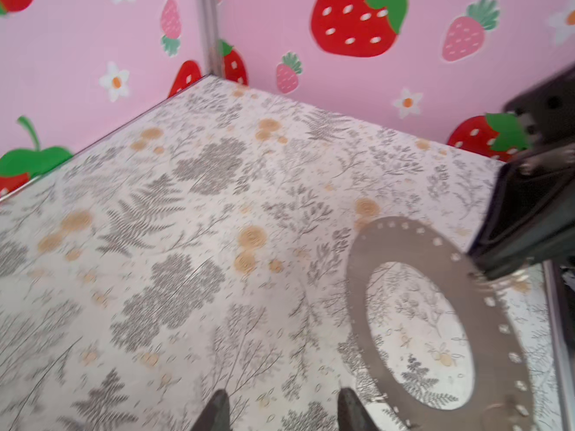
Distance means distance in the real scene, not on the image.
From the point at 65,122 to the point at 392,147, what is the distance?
1.894 feet

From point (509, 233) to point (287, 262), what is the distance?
0.865ft

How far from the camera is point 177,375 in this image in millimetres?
273

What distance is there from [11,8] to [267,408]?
1.846ft

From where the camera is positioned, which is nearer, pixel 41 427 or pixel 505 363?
pixel 505 363

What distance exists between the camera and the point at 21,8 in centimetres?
41.1

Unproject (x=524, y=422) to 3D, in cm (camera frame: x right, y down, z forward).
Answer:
(10.8, 8.8, 12.7)

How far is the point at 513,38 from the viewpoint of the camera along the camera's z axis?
20.06 inches

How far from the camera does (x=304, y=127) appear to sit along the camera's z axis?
0.600 m

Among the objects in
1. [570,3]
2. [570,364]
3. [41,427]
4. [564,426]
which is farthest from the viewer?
[570,3]

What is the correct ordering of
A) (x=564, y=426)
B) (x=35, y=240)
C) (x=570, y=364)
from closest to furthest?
(x=564, y=426) < (x=570, y=364) < (x=35, y=240)

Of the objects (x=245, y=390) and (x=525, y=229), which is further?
(x=245, y=390)

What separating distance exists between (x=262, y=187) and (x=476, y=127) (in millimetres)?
460

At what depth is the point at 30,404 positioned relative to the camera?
24.9cm

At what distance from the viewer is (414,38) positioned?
1.868 feet

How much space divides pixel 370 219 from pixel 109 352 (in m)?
0.360

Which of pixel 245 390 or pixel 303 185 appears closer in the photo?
pixel 245 390

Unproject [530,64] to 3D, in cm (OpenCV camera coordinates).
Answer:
(41.1, -23.7, 51.7)

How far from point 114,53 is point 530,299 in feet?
2.434

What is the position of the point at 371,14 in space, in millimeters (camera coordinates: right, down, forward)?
(157, -351, 578)

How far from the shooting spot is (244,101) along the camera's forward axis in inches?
25.96

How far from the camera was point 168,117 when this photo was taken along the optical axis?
1.949 ft

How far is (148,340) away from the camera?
0.964 ft
